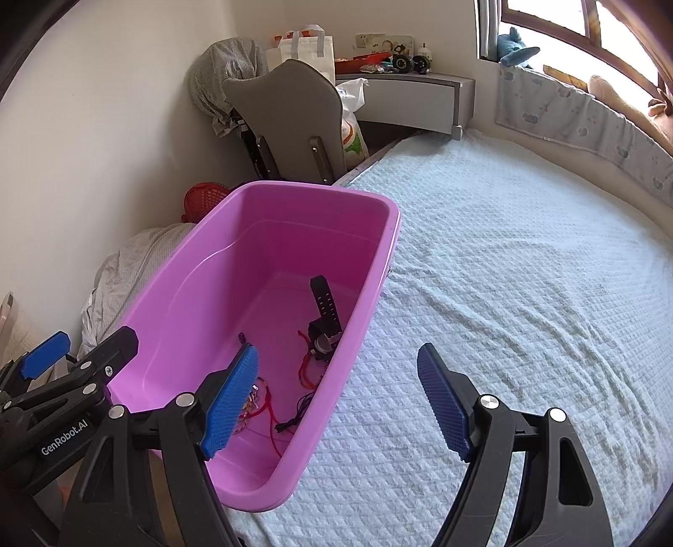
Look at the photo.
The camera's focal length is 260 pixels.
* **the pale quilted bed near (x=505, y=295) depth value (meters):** 0.407
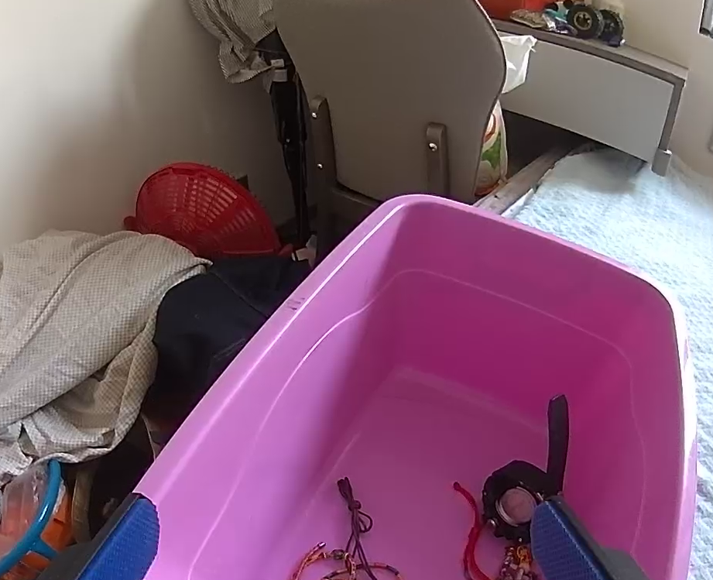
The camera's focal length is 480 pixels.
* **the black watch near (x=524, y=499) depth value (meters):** 0.331
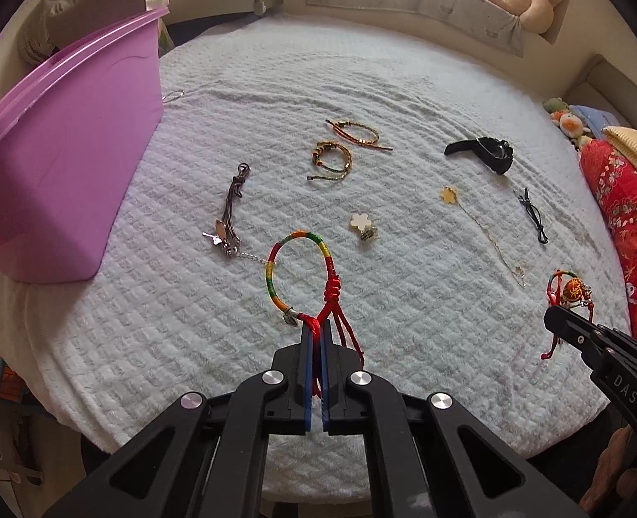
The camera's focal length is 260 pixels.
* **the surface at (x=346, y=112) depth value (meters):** 0.343
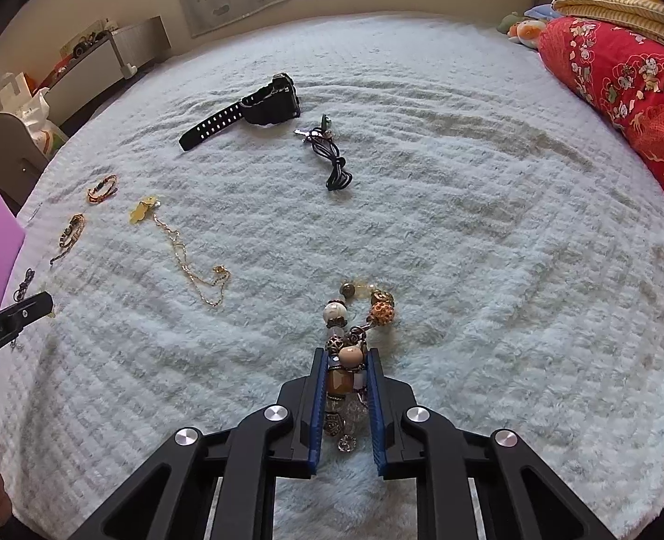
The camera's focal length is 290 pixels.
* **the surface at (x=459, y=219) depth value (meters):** 0.169
